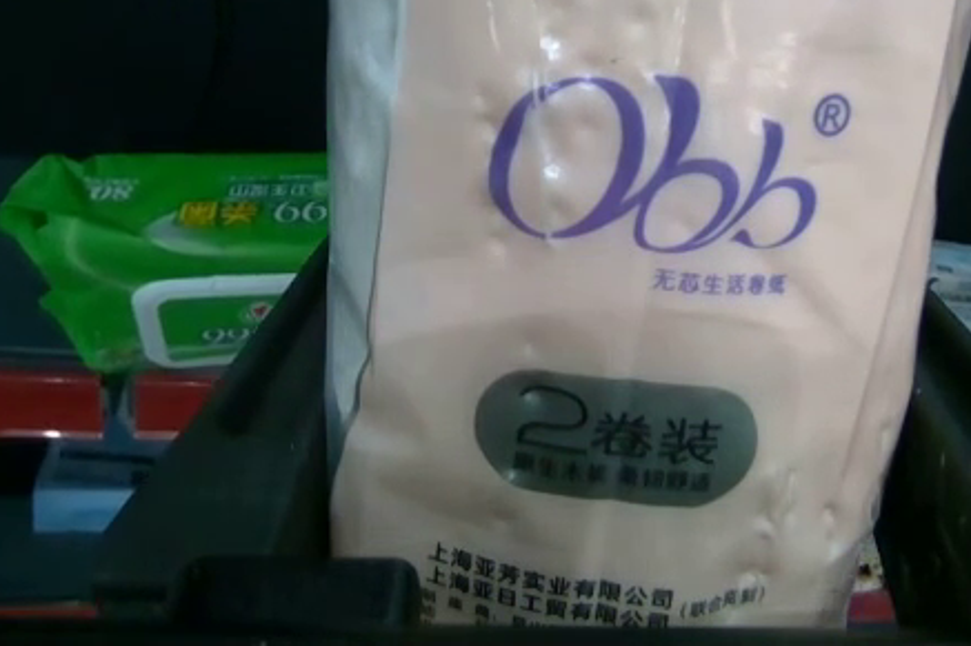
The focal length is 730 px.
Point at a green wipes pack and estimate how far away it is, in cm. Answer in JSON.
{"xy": [167, 238], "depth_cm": 30.4}
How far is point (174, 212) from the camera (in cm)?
31.7
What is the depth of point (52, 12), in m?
0.530
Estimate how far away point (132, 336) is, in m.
0.331
